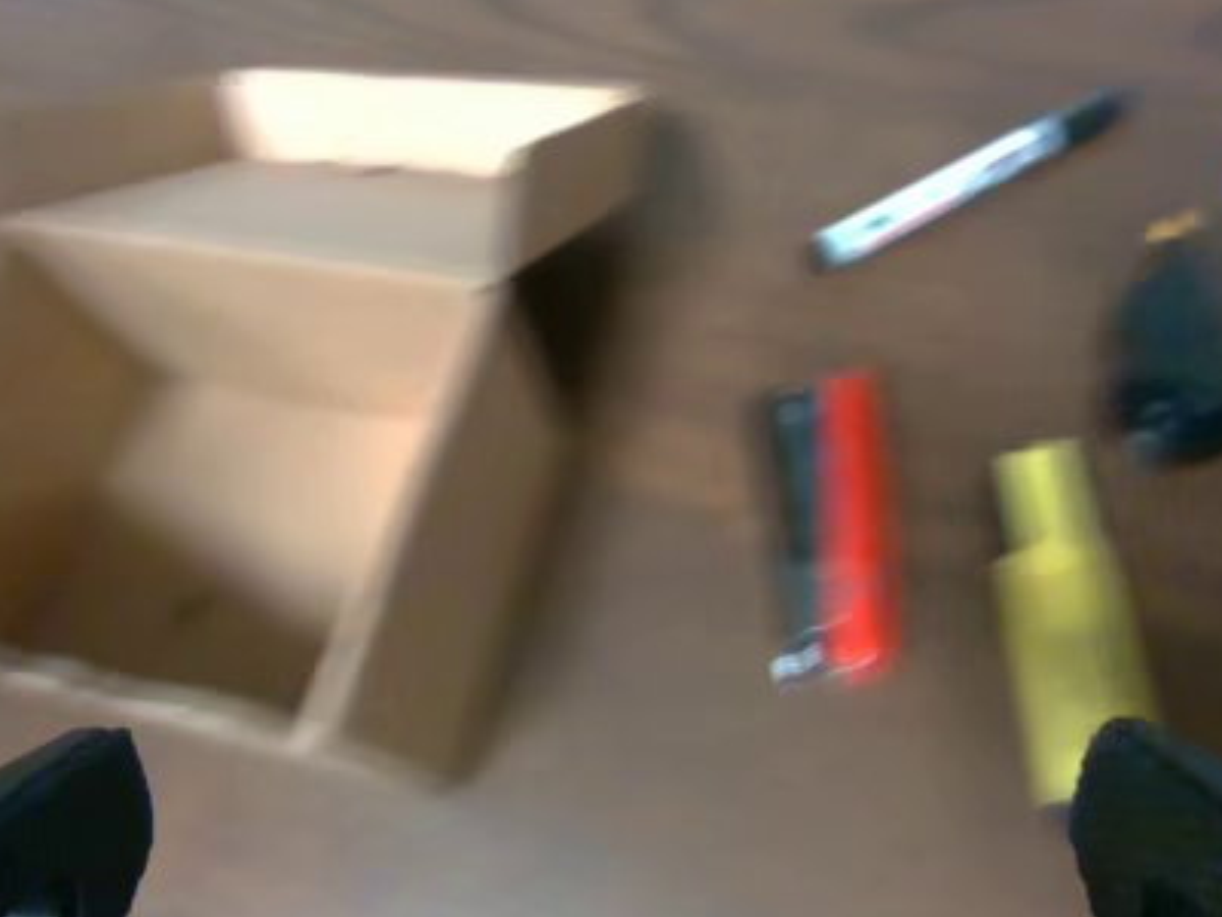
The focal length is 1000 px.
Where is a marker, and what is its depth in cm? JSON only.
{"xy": [1067, 129], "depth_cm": 38.4}
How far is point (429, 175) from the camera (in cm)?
41.6
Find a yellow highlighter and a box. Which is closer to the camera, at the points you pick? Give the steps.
Yellow highlighter: at (1073, 643), depth ≈ 29.6 cm
Box: at (184, 499), depth ≈ 39.4 cm
Compare the depths: 29.6 < 39.4
Answer: yellow highlighter
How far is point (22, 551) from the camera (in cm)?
37.5
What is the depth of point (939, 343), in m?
0.363
